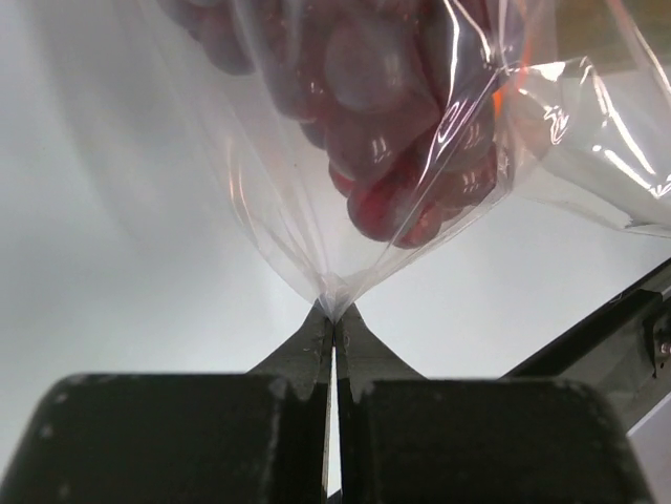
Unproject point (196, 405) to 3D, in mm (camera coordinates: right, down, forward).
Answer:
(-11, 13, 33)

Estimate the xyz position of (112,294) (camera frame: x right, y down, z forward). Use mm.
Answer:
(-99, 20, 181)

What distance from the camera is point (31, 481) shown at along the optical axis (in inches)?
1.15

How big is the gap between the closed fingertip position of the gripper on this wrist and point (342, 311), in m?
0.026

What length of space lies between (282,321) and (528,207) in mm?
195

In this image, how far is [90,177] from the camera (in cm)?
16.8

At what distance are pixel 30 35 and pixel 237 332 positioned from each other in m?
0.148

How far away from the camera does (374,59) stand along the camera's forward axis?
137mm

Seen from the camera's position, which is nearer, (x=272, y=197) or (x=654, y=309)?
(x=272, y=197)

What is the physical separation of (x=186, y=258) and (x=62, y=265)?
0.161 ft

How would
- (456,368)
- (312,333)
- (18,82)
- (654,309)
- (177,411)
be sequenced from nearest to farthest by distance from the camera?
(177,411) → (312,333) → (18,82) → (456,368) → (654,309)

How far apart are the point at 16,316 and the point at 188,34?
0.136 metres

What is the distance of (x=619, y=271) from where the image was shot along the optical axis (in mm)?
356

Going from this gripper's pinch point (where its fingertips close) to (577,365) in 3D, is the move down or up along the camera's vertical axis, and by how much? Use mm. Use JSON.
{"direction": "down", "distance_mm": 82}

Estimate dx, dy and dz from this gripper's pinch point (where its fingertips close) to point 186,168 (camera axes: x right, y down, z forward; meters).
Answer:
(-0.065, -0.054, 0.035)

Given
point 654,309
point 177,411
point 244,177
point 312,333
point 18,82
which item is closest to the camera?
point 177,411

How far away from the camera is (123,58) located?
16.5cm

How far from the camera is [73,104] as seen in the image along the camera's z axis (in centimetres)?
16.0

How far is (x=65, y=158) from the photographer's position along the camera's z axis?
16.3 centimetres

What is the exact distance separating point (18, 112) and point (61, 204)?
0.117ft

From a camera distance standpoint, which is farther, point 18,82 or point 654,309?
point 654,309

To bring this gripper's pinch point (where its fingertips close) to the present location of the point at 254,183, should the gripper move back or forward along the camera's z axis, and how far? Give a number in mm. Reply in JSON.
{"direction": "forward", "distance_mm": 47}

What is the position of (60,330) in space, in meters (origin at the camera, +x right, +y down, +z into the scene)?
(-0.118, 0.035, 0.174)

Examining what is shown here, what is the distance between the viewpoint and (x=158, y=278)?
0.619 feet

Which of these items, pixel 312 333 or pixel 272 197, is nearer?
pixel 312 333

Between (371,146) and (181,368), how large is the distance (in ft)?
0.464

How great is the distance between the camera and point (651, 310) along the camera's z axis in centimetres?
38.1
